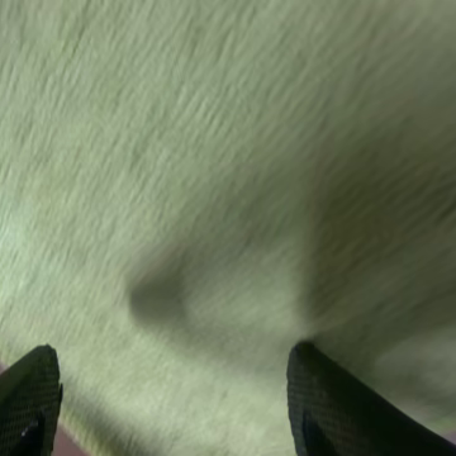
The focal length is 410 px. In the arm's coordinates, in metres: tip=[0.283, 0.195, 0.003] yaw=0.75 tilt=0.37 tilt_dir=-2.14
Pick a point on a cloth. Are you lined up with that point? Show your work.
Cloth: pixel (179, 184)
Going straight down, the gripper lands at: (188, 332)
Error right in the image ≈ -0.003 m
Error up in the image ≈ 0.041 m
Image right, in the arm's axes = (cos(yaw), sin(yaw)) = (cos(0.75), sin(0.75)) = (0.732, 0.682)
Image up, in the arm's axes = (-sin(yaw), cos(yaw)) = (-0.682, 0.732)
Move = error right * image right + error up * image up = -0.003 * (0.732, 0.682) + 0.041 * (-0.682, 0.732) = (-0.030, 0.028) m
Goal = tip + move = (0.283, 0.195) + (-0.030, 0.028) = (0.253, 0.223) m
Length of the move = sqrt((-0.030)^2 + 0.028^2) = 0.041 m
Lined up (within 0.02 m)? 0.041 >= 0.02, so no
